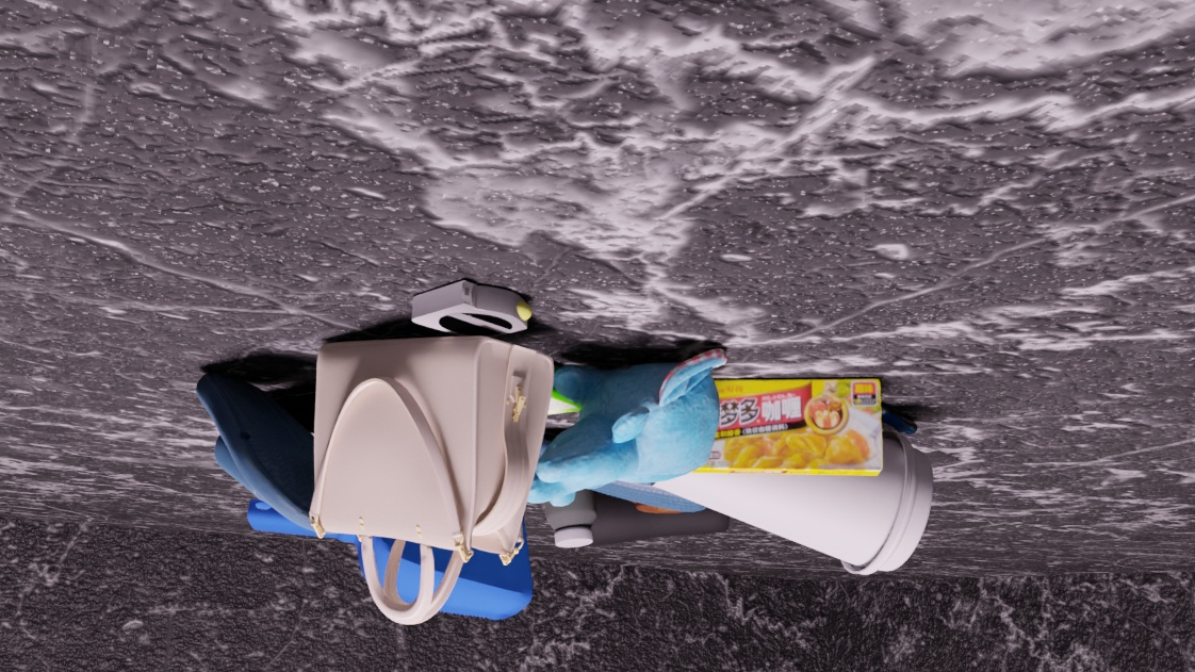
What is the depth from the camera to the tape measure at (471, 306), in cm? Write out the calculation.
Edges: (411, 305), (532, 309)
Physical size across the view ~ 7.8 cm
Size in the image = sqrt((532 - 411)**2 + (309 - 305)**2) = 121 px
Focal length ~ 980 px
Distance from the camera = focal length * physical size / size in the image = 980 * 7.8 / 121 = 63.2 cm
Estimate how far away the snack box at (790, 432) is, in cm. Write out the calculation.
Edges: (717, 427), (882, 427)
Physical size across the view ~ 13.4 cm
Size in the image = 882 - 717 = 165 px
Distance from the camera = focal length * physical size / size in the image = 980 * 13.4 / 165 = 79.6 cm
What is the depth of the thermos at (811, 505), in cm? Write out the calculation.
Edges: (661, 489), (907, 439)
Physical size across the view ~ 22.4 cm
Size in the image = sqrt((907 - 661)**2 + (489 - 439)**2) = 251 px
Distance from the camera = focal length * physical size / size in the image = 980 * 22.4 / 251 = 87.5 cm
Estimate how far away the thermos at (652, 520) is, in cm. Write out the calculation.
Edges: (555, 530), (730, 522)
Physical size across the view ~ 23.3 cm
Size in the image = sqrt((730 - 555)**2 + (530 - 522)**2) = 175 px
Distance from the camera = focal length * physical size / size in the image = 980 * 23.3 / 175 = 130.5 cm
